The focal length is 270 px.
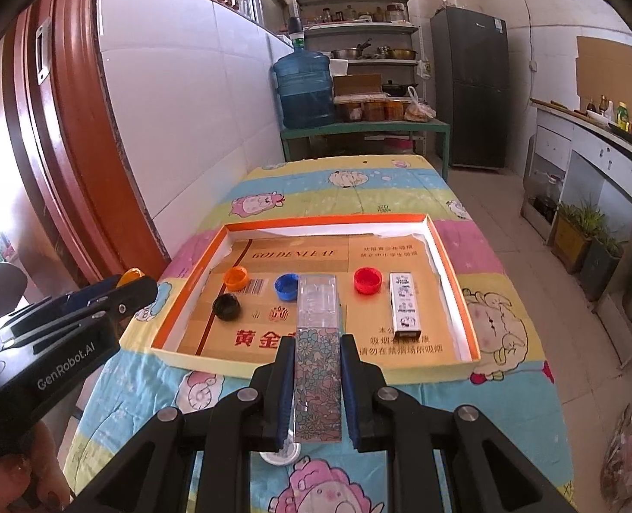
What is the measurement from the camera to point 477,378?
18.2 cm

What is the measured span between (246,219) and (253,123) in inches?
21.25

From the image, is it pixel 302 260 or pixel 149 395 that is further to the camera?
pixel 302 260

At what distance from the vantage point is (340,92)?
113.8cm

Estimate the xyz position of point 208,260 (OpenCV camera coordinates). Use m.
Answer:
(-0.146, 0.003, 0.339)

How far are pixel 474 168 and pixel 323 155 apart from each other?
4.477 ft

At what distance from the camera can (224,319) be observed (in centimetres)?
27.0

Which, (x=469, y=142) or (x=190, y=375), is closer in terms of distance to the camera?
(x=190, y=375)

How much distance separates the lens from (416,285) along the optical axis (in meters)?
0.28

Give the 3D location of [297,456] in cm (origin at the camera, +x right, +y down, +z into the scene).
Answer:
(-1.4, 14.4, 15.2)

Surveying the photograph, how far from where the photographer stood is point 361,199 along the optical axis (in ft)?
1.54

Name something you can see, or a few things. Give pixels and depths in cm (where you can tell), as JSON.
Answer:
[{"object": "clear floral box", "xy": [317, 349]}, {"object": "blue cap", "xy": [287, 286], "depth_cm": 29.2}]

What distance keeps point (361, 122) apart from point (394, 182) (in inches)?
31.03

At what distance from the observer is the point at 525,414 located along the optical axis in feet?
0.46

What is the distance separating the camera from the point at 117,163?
0.925ft

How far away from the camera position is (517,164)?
174.9 centimetres

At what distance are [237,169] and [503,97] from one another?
2.25 meters

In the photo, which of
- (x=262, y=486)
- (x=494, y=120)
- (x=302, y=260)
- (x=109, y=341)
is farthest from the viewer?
(x=494, y=120)
